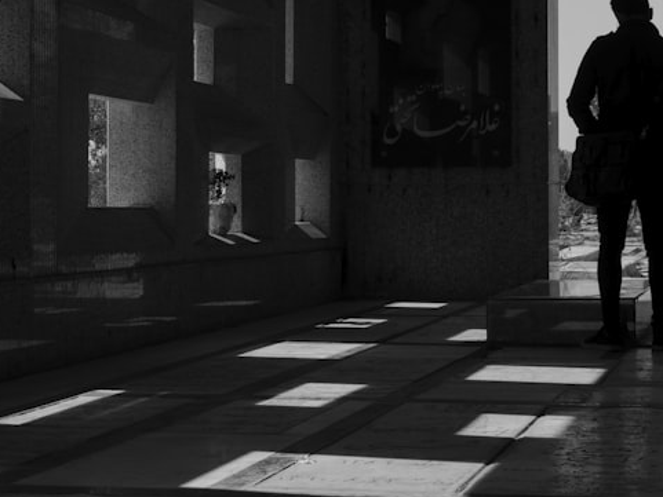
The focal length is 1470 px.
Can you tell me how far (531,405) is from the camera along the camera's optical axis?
585cm

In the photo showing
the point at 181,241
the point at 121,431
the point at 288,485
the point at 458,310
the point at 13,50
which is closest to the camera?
the point at 288,485

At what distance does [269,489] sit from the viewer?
4.17m

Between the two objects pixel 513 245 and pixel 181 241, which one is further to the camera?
pixel 513 245

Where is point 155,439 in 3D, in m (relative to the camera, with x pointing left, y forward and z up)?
(0.60, 5.14, -0.65)

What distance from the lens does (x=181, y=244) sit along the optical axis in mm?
9570

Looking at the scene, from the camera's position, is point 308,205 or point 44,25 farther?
point 308,205

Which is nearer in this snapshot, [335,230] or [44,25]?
[44,25]

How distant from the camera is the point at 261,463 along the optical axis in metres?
4.61

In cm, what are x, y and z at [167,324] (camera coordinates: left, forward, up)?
(101, 935, -47)

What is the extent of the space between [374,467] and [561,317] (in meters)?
4.09

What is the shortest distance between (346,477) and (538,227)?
28.7ft

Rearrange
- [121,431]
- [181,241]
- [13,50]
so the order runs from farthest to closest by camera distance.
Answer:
[181,241] → [13,50] → [121,431]

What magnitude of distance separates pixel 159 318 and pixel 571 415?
164 inches

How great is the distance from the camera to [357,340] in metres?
8.97

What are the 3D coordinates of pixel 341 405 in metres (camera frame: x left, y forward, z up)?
(-0.04, 5.96, -0.63)

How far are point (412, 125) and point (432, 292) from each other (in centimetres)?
150

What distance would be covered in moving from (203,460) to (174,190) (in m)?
5.01

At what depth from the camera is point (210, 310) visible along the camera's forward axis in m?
10.0

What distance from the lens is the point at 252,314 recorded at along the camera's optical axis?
10.8 metres

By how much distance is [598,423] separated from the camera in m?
5.31

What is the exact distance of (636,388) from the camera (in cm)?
630

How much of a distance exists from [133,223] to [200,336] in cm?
98
